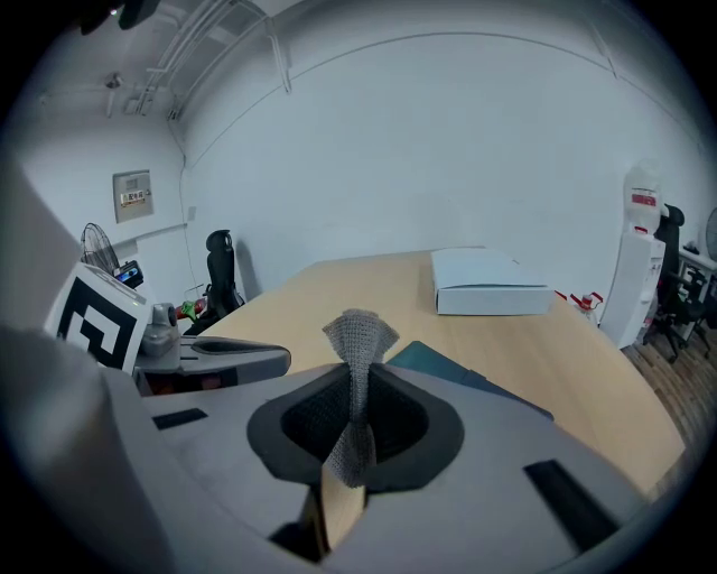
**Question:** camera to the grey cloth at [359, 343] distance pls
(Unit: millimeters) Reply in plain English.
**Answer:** In this image, the depth of the grey cloth at [359, 343] is roughly 103 mm.

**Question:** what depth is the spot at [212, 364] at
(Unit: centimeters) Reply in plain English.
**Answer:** Seen from the camera, the spot at [212, 364] lies at a depth of 9.2 cm.

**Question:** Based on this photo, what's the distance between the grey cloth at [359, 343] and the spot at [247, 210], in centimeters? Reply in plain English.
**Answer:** A straight line from the grey cloth at [359, 343] to the spot at [247, 210] would be 164.6 cm long.

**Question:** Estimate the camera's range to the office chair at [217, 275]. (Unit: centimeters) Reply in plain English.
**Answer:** The depth of the office chair at [217, 275] is 115.6 cm.

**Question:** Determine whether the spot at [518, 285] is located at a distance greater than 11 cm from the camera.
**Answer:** Yes

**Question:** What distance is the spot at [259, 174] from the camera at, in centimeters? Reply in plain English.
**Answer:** In camera coordinates, the spot at [259, 174] has a depth of 109.8 cm.

